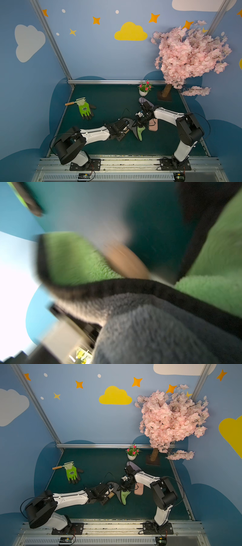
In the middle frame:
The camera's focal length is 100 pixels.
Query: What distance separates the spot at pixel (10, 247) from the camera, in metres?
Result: It's 0.489 m away.
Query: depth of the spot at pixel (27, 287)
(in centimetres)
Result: Roughly 57.6 cm.
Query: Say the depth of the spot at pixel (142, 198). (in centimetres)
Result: I'd estimate 7.7 cm.
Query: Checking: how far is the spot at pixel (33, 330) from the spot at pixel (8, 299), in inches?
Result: I'd say 9.5 in.
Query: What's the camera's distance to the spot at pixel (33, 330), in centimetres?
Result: Roughly 66.5 cm.
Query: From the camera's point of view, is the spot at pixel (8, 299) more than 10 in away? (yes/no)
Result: Yes.
